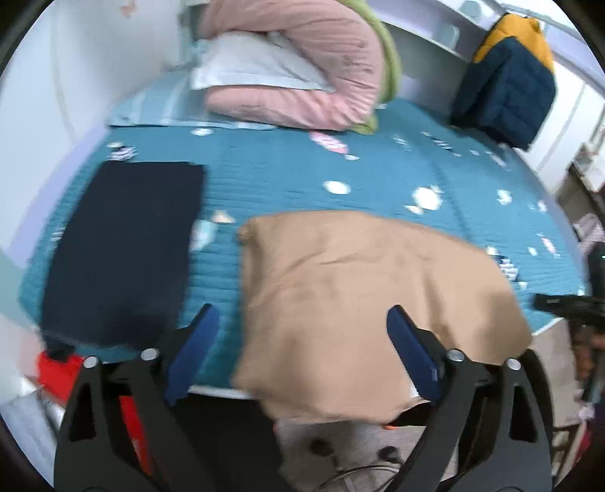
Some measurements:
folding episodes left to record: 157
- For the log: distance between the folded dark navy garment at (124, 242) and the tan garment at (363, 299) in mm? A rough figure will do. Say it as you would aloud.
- two hundred seventy-nine millimetres
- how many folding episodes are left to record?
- 157 episodes
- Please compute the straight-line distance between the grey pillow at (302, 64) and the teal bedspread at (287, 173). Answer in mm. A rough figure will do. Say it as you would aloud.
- three hundred seven millimetres
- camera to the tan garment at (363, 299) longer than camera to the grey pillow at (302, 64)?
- no
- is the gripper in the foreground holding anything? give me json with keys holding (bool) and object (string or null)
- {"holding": false, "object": null}
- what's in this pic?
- A wide-angle wrist view of a bed with a patterned cover, with a tan cloth and a dark cloth laid on it, bundled bedding at the back, and black and blue gripper fingers in the foreground.
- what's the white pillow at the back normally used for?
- resting your head on
